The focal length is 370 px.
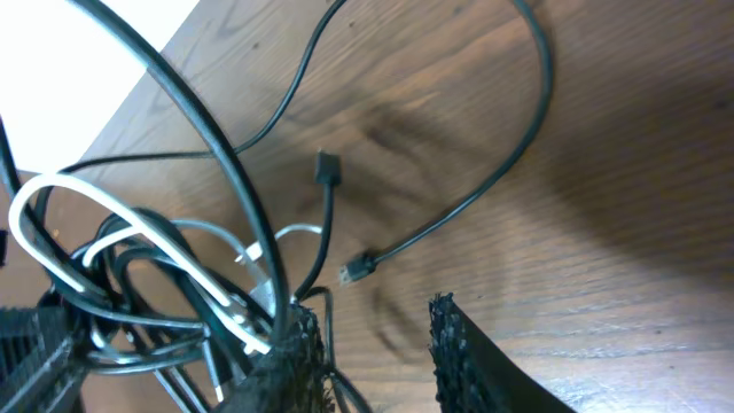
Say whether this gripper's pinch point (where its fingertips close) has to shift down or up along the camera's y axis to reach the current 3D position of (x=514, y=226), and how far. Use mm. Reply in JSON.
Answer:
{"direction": "up", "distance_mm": 23}

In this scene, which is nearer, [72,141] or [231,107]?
[231,107]

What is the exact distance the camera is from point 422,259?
230 mm

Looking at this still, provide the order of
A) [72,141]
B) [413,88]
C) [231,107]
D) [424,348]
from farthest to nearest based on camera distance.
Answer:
[72,141] → [231,107] → [413,88] → [424,348]

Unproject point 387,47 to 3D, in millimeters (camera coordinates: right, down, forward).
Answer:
(18, -117, 277)

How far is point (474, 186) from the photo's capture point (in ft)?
0.707

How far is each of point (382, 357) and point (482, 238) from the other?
0.100 metres

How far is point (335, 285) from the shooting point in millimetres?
273

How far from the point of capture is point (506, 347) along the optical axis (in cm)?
19.0

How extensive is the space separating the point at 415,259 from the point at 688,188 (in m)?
0.136

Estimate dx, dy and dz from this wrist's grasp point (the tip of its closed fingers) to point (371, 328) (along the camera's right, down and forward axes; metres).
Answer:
(0.005, 0.047, 0.151)

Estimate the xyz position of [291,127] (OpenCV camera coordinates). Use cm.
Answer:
(-6.5, -6.9, 33.6)

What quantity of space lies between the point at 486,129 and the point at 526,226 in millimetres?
61

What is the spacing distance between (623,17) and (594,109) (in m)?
0.046

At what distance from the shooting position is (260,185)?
1.160 feet

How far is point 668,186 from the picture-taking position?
0.520 feet

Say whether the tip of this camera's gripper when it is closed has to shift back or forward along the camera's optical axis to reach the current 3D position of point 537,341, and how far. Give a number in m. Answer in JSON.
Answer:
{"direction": "forward", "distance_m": 0.087}

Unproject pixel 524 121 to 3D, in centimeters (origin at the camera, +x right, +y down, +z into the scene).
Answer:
(8.8, -4.6, 20.3)

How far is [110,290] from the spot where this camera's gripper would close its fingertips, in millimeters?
118

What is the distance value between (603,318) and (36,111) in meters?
0.918

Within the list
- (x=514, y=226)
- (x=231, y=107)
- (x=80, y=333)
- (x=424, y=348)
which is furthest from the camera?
(x=231, y=107)

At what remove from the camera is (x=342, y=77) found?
11.93 inches

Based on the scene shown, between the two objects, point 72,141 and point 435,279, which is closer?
point 435,279

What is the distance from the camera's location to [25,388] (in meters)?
0.144

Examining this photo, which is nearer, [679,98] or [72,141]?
[679,98]

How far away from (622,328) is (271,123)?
1.025 feet

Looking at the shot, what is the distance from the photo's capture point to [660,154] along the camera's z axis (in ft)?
0.531
